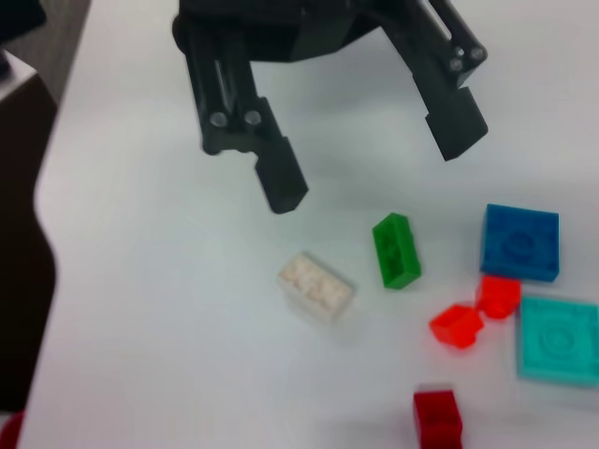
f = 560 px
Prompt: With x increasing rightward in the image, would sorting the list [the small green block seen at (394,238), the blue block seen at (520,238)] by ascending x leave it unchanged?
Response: Yes

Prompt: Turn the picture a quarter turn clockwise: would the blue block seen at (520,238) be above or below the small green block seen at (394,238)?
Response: Below

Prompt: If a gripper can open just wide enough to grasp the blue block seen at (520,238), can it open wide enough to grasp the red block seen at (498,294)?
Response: Yes

